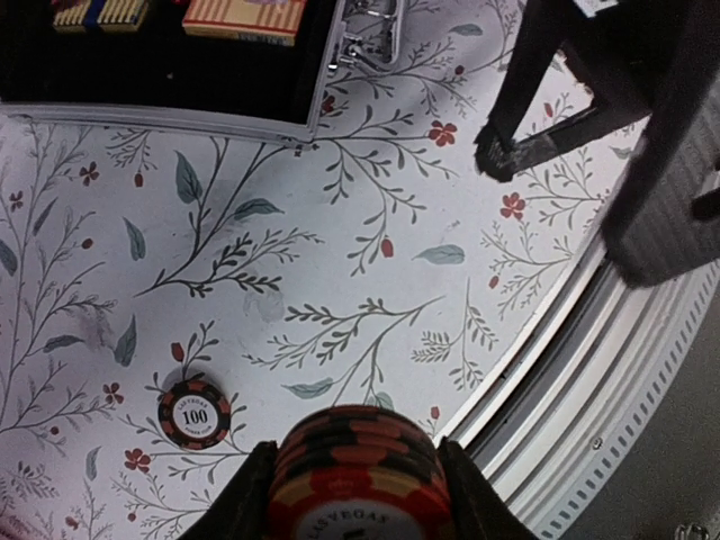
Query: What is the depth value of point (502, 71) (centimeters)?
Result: 22.4
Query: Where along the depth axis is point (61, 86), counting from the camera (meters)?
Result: 0.173
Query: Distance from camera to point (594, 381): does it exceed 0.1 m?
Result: yes
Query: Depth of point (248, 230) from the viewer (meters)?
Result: 0.202
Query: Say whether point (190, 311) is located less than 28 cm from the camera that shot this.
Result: yes
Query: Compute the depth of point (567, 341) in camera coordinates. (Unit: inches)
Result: 9.2
